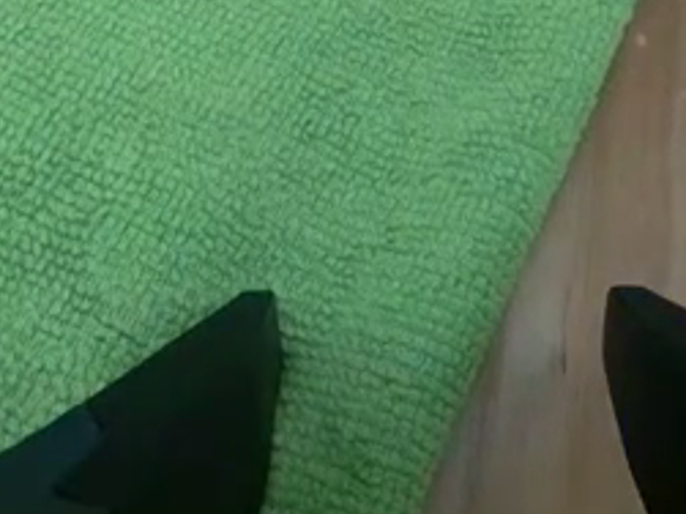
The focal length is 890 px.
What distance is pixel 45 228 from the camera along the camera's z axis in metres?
0.111

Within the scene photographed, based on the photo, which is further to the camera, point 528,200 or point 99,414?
point 528,200

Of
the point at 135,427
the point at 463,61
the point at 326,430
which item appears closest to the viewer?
the point at 135,427

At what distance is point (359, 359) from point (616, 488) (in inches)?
1.40

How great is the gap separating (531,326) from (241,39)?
5.6 cm

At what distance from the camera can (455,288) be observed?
0.377 ft

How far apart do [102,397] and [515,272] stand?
6.0cm

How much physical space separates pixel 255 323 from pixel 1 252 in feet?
0.119

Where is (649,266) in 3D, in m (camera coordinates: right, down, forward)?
(0.043, 0.001, 0.123)

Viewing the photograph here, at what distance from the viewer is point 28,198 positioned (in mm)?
112

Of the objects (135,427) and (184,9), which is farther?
(184,9)

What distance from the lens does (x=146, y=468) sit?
6.5 cm

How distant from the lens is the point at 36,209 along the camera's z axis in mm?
112

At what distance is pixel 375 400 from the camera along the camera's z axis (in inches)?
4.29

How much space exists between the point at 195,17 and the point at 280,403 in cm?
5.6

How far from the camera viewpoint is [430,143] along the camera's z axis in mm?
122

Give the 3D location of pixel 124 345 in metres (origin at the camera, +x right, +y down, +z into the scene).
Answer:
(-0.026, 0.010, 0.108)

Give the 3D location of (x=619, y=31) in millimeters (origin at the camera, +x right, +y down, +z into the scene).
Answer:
(42, -34, 132)

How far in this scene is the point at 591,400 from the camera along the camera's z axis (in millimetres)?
116

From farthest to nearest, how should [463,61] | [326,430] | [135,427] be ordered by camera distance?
[463,61] → [326,430] → [135,427]

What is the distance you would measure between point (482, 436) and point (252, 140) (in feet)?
0.159

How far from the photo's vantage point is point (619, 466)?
0.371ft
